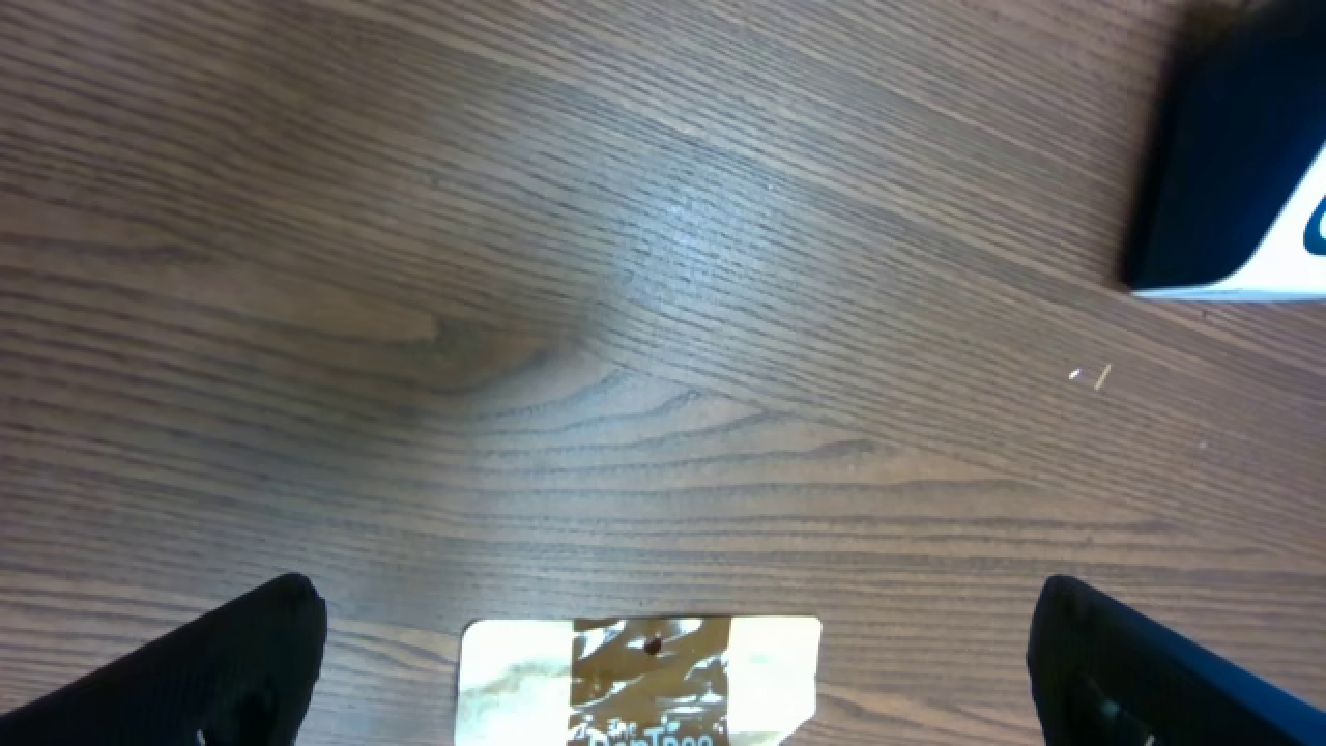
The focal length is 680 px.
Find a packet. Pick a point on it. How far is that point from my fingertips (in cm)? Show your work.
Where the fingertips would meet: pixel (658, 612), depth: about 9.5 cm
Packet: pixel (678, 680), depth: about 29.9 cm
Forward = object depth - fingertip depth = 29.9 - 9.5 = 20.4 cm
Right of the fingertips: about 0.7 cm
Down from the fingertips: about 10.3 cm
Total distance = sqrt(forward^2 + right^2 + down^2) = sqrt(20.4^2 + 0.7^2 + 10.3^2) = 22.9 cm
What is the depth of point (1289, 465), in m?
0.36
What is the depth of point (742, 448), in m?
0.28
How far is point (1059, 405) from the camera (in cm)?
31.6
